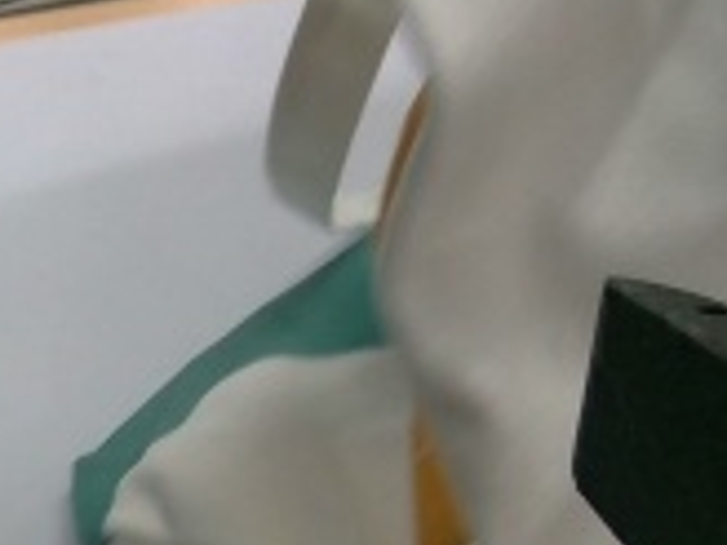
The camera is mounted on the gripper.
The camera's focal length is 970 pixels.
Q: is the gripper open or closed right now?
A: can't tell, since only one side of it is in view.
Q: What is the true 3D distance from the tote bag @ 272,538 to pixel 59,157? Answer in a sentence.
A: The distance of the tote bag @ 272,538 from pixel 59,157 is about 9.9in.
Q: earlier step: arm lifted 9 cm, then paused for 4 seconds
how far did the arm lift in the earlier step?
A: 9 cm
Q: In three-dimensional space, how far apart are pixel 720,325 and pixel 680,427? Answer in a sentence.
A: In the real scene, pixel 720,325 and pixel 680,427 are separated by 0.4in, point to point.
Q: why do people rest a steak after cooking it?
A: so it stays juicy
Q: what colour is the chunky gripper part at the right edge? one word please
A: black
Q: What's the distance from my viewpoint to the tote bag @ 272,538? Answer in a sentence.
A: Measured from the camera, the tote bag @ 272,538 is 8.2in away.
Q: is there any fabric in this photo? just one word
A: yes
